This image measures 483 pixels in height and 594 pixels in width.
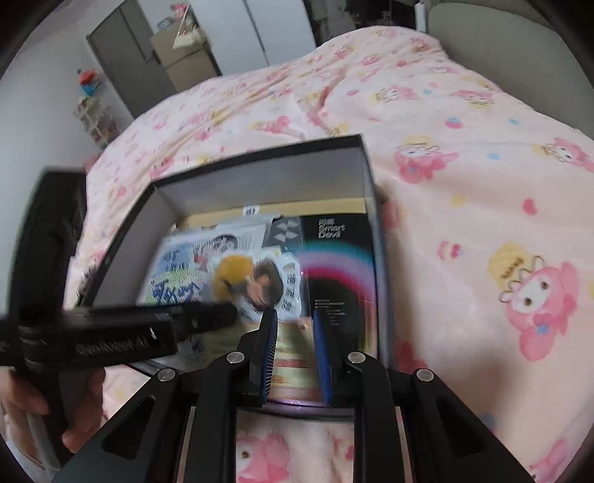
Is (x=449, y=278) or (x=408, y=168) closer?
(x=449, y=278)

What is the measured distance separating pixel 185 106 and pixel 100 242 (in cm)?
64.7

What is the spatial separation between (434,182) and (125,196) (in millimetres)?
648

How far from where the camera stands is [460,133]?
0.719 feet

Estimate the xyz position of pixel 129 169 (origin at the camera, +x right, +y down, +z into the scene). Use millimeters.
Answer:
(-574, -298, 606)

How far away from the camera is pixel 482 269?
0.487 feet

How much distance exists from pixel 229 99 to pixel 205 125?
0.170 metres

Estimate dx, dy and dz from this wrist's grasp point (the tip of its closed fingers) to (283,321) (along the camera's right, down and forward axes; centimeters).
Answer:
(-0.8, 0.4, 0.6)

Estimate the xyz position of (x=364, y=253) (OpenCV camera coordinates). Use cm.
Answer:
(6.4, -0.1, 20.3)

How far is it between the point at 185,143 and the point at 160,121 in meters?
0.438

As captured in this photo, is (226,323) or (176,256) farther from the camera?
(176,256)

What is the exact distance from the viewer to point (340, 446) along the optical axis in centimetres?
14.0

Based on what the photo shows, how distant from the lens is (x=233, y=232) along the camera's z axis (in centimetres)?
25.7

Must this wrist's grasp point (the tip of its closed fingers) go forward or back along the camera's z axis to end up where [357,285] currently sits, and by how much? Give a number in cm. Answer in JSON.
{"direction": "forward", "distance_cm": 5.7}

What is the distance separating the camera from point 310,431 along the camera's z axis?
0.503 ft

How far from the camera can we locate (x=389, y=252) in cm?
20.9

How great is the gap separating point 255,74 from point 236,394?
1.023 m

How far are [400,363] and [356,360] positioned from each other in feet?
0.366

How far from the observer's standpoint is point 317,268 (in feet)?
0.672

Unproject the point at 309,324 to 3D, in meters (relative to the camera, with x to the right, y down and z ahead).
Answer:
(0.009, 0.041, 0.130)

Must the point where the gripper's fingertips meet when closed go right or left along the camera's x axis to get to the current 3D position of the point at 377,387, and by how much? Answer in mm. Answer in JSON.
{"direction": "right", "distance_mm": 25}

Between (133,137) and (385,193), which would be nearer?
(385,193)

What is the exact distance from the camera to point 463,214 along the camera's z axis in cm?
18.5

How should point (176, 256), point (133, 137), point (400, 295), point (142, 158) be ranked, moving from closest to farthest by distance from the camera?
point (400, 295)
point (176, 256)
point (142, 158)
point (133, 137)

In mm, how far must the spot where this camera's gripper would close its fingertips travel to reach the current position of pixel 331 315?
57

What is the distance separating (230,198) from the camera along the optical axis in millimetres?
298

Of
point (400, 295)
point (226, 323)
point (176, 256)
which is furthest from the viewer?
point (176, 256)
